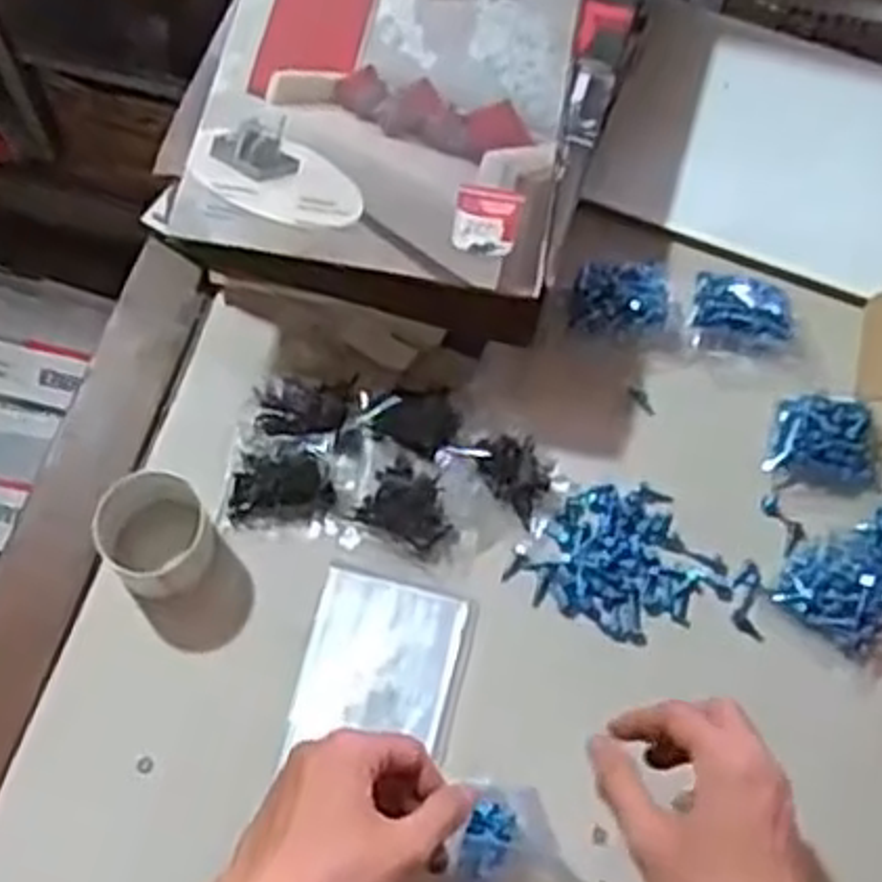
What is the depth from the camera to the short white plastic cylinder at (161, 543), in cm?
68.0
